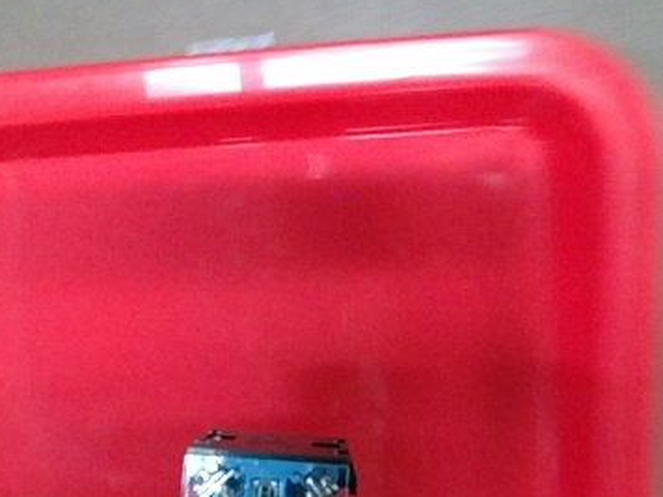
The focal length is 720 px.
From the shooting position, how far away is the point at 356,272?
22.4cm

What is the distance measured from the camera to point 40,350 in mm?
231

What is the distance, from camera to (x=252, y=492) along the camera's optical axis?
136 mm

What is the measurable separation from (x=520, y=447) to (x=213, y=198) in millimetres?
127

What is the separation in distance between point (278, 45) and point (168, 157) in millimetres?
47

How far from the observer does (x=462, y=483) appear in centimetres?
23.6

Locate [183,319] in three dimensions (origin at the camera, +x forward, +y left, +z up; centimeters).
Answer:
(22.8, 4.7, -2.3)

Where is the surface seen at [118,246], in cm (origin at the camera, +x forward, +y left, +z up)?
(22.4, 6.7, 0.0)

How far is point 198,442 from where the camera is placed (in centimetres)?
14.8

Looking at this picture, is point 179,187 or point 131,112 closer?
point 131,112

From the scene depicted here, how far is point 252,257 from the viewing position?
224mm

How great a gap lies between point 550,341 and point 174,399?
0.121 m

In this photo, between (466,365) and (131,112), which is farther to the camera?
(466,365)

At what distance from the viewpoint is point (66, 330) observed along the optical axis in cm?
23.0

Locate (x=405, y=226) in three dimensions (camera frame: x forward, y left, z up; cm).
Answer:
(22.0, -2.2, 0.7)

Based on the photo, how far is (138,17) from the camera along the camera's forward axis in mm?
211

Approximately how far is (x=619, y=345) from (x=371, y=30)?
11.2 cm

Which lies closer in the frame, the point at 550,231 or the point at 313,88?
the point at 313,88

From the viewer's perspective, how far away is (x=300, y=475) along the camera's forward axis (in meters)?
0.137

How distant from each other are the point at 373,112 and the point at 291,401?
0.311ft

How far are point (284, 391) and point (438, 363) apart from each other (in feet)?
0.165
